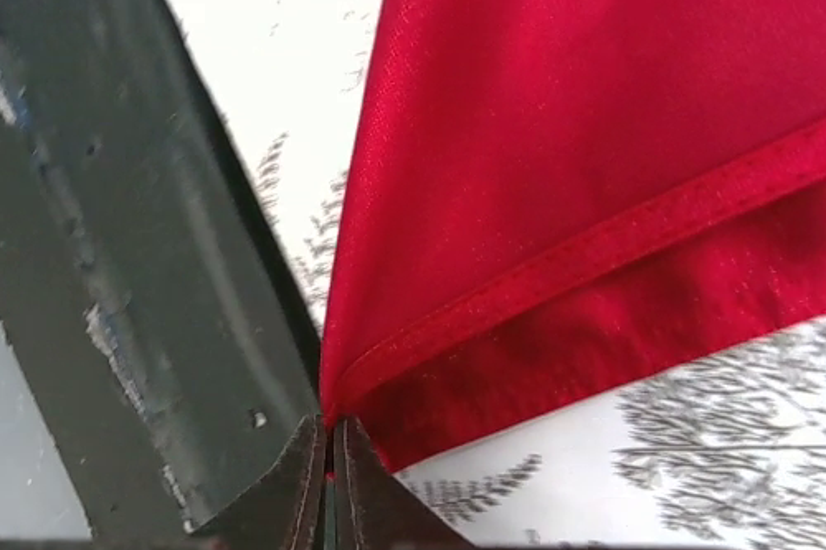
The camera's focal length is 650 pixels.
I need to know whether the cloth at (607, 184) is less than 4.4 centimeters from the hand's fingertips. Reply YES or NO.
NO

